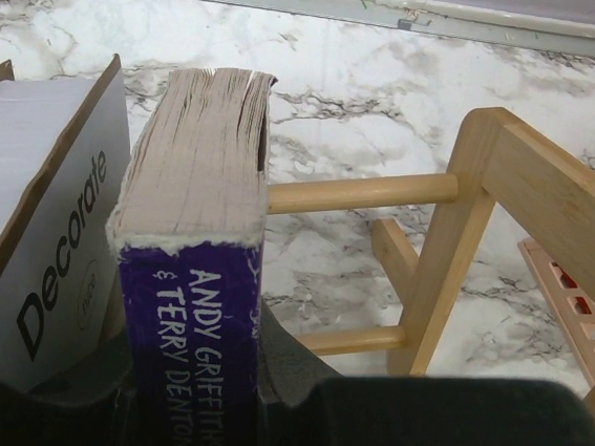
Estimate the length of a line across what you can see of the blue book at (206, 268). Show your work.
Real size ≈ 2.1 cm
Endpoints: (119, 264), (260, 272)
Size in the image = sqrt((260 - 119)^2 + (272 - 264)^2) = 141 px
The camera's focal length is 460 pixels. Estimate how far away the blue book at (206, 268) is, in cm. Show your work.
Distance = focal length * real size / size in the image = 460 * 2.1 / 141 = 6.9 cm
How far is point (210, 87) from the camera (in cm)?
9.5
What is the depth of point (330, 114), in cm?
36.2
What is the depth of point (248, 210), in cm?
6.7
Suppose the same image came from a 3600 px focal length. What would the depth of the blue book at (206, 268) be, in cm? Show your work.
Distance = focal length * real size / size in the image = 3600 * 2.1 / 141 = 53.6 cm
